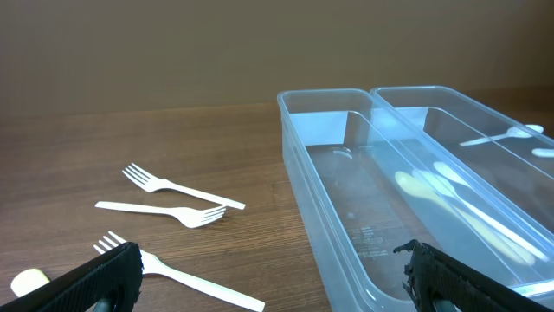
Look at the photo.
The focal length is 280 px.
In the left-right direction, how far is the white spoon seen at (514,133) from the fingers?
27.6 centimeters to the right
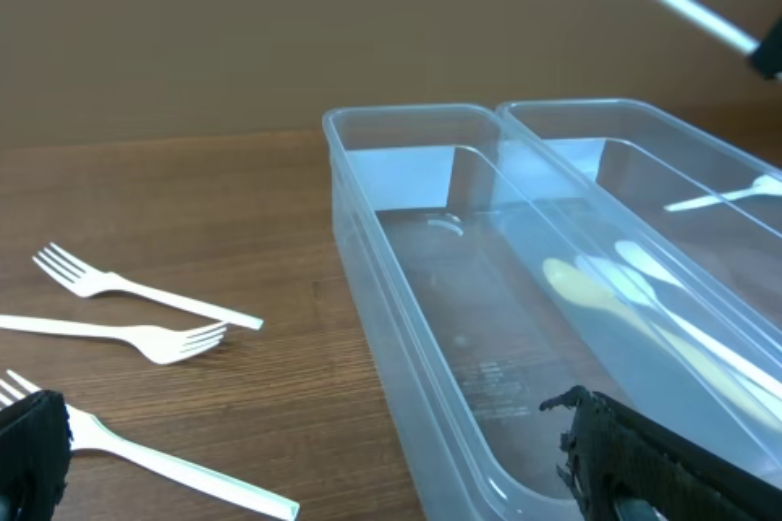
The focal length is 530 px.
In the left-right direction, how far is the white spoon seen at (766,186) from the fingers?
27.6 centimeters to the right
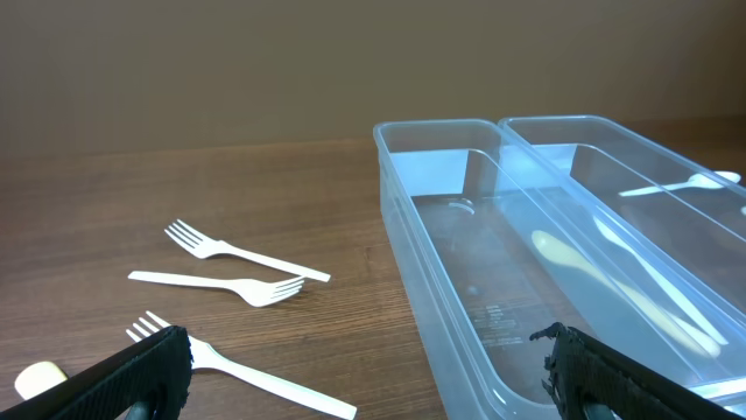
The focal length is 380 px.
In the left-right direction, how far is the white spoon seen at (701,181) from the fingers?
27.7 centimeters to the right
